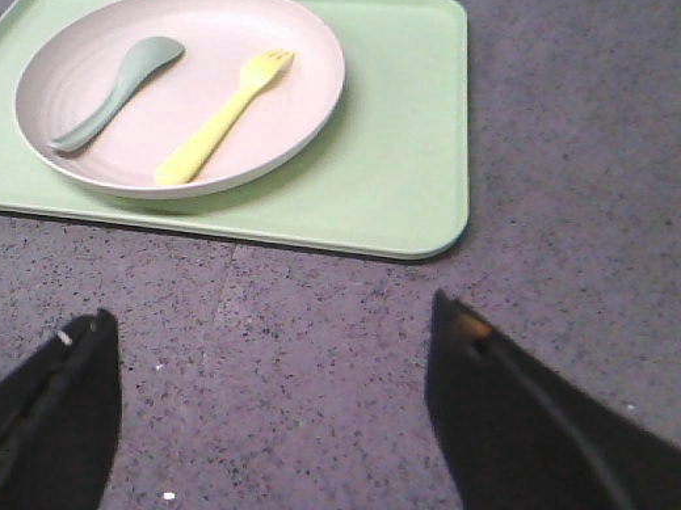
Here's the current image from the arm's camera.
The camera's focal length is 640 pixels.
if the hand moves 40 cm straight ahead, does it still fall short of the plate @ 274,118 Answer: No.
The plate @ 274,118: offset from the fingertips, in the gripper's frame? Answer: Right by 0.7 cm, down by 4.4 cm and forward by 33.0 cm.
